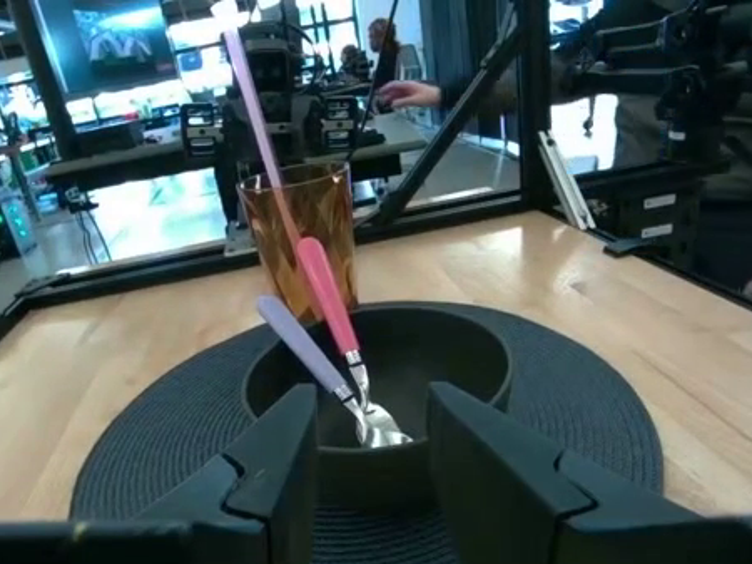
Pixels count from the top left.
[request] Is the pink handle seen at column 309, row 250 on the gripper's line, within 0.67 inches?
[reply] No.
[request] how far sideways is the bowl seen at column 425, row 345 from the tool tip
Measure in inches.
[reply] Right: 2.4 inches.
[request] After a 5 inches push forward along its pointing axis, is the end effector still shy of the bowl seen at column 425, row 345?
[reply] Yes.
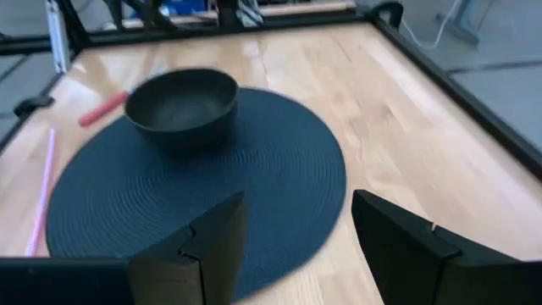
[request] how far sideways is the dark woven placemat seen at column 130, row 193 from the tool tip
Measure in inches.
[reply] Left: 7.4 inches.
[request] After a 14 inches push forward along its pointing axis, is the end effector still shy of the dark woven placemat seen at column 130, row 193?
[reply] No.
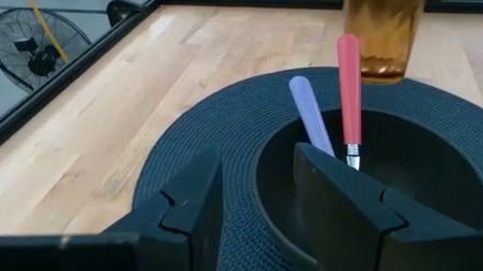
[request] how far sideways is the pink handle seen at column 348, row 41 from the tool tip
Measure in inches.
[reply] Right: 3.8 inches.
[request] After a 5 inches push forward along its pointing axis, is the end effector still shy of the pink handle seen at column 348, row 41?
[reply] Yes.
